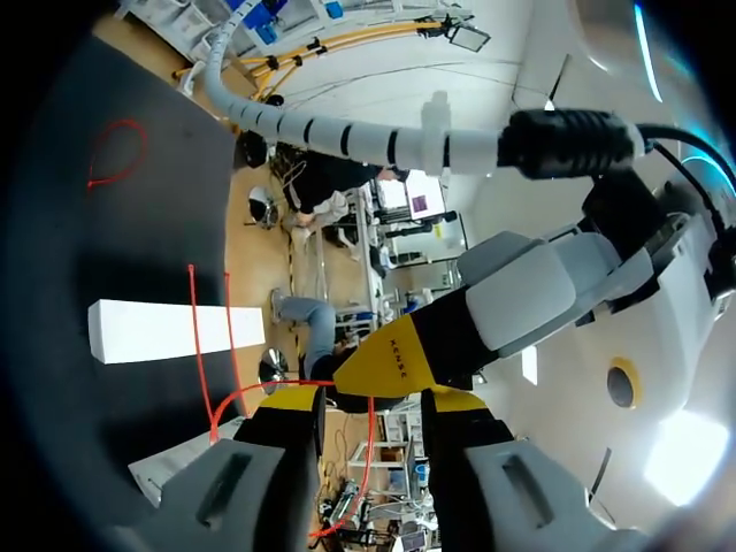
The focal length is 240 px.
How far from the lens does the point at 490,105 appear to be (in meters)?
2.118

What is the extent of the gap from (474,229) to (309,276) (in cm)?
459.5

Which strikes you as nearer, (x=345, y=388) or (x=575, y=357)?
(x=345, y=388)

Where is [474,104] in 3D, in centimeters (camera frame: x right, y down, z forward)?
(118.7, -210.3, 212.8)

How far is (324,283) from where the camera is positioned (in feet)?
8.858

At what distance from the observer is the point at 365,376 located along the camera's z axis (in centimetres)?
8.9

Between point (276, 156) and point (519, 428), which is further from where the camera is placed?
point (519, 428)

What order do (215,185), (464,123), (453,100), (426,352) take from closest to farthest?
1. (426,352)
2. (215,185)
3. (453,100)
4. (464,123)

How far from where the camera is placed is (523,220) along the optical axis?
2.740m

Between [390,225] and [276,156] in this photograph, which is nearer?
[276,156]

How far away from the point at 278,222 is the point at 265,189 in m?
0.338

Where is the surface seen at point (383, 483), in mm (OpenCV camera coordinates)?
(179, 3937, 3500)

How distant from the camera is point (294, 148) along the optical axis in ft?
7.497

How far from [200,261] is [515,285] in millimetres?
471

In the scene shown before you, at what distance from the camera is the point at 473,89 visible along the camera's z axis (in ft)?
6.174

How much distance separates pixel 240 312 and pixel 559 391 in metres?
3.141

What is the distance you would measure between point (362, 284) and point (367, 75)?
3.476m

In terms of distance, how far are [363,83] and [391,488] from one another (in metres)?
6.616

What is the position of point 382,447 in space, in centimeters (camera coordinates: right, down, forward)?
(15.3, 316.8, 382.4)

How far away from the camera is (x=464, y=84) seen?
1820 mm

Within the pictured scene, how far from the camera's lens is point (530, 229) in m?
2.594

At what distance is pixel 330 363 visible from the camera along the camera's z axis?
1322mm

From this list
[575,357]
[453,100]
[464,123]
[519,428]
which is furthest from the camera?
[519,428]
